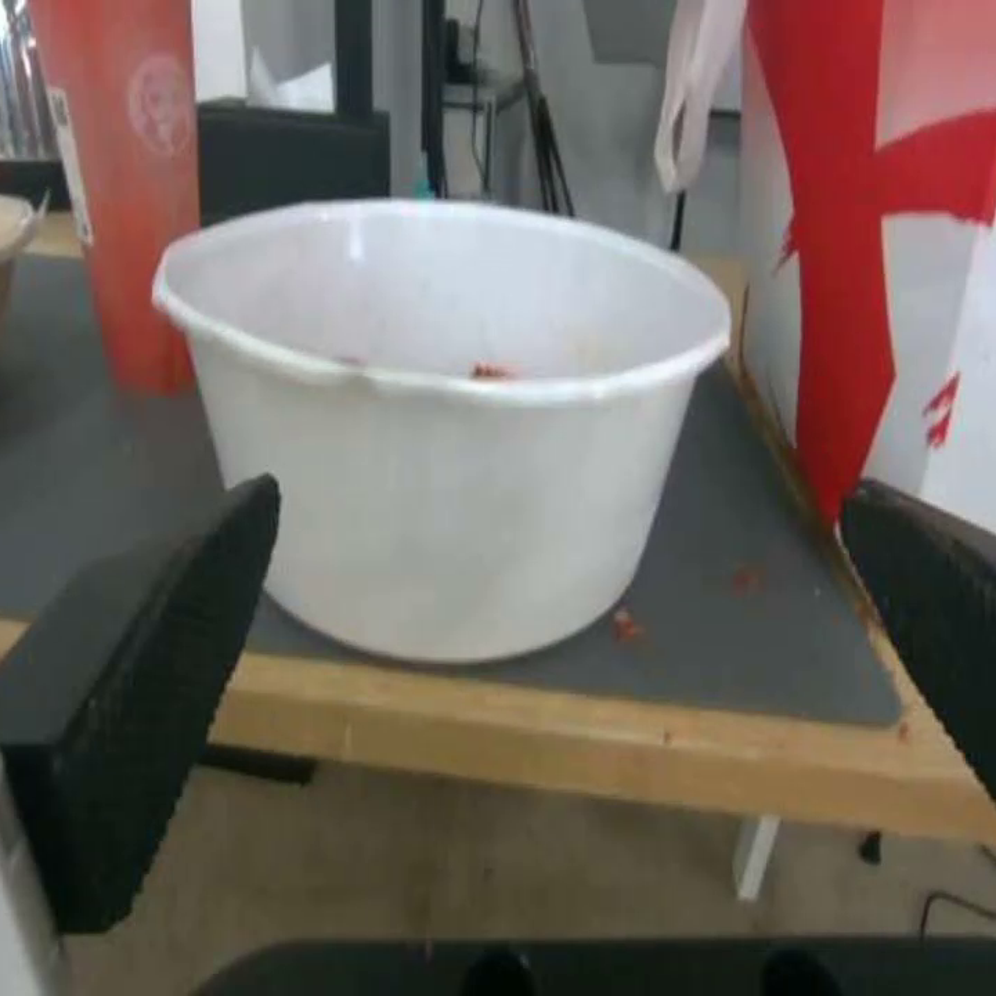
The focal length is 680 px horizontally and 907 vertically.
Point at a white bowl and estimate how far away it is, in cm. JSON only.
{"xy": [466, 520], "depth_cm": 21.2}
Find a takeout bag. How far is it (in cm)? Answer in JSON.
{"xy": [955, 202], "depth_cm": 24.5}
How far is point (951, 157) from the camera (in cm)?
24.4
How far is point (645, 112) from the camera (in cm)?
280.8
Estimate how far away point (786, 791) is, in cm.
23.2
